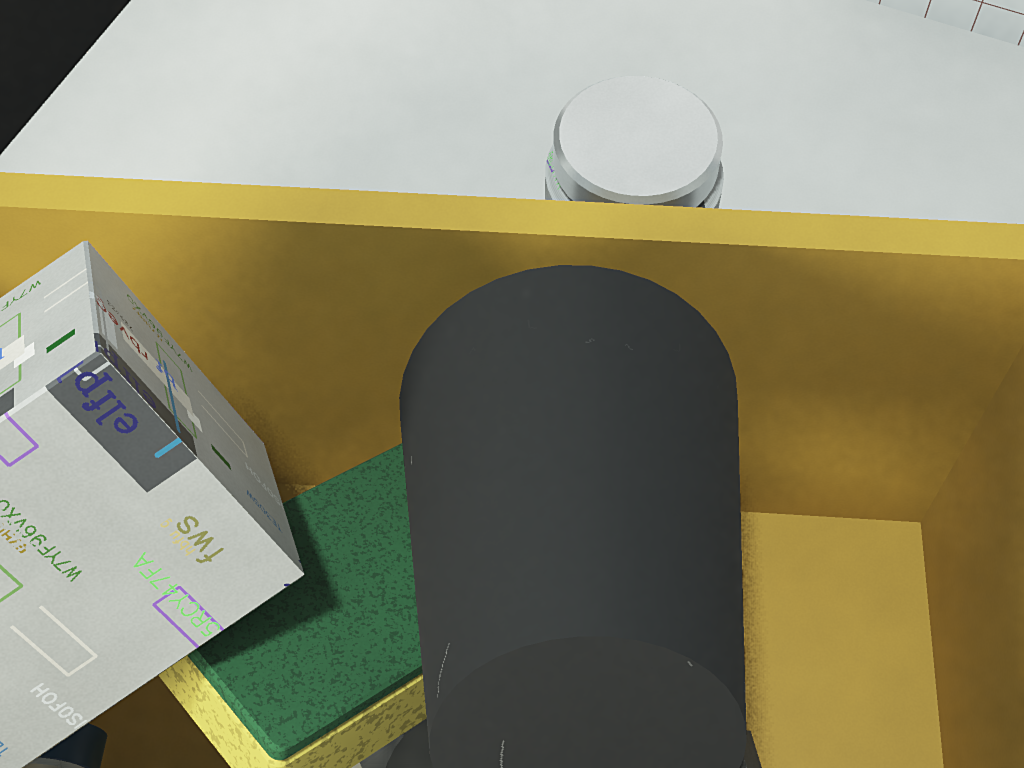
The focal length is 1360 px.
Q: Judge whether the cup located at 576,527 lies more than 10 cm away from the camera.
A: Yep
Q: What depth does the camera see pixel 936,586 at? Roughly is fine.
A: 49 cm
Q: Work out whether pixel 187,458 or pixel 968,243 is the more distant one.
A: Pixel 968,243
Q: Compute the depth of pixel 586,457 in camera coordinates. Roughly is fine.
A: 29 cm
